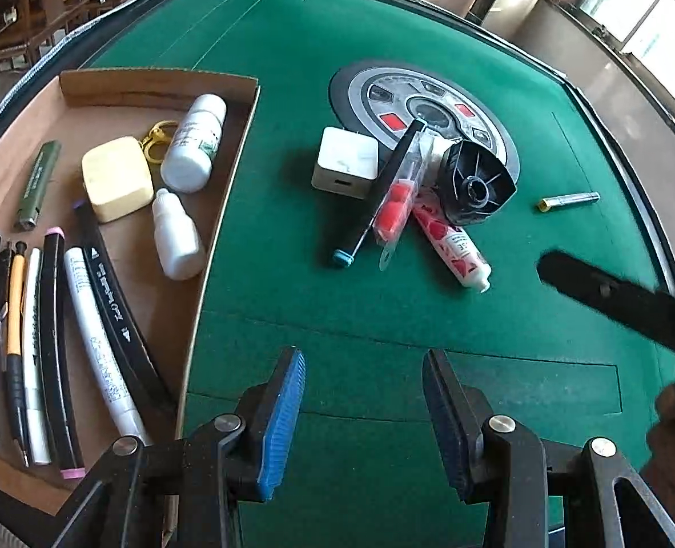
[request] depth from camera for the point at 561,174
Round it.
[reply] 37 centimeters
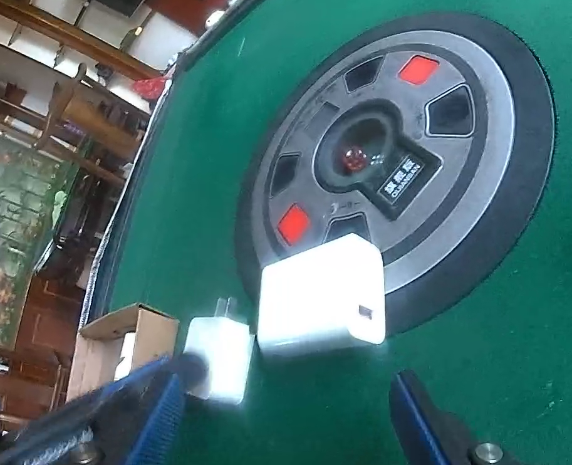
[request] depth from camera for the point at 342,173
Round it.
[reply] 22 centimeters
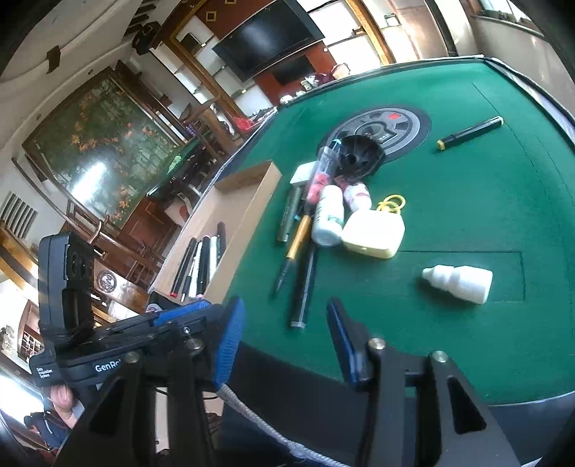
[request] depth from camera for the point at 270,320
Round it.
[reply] 21 centimeters
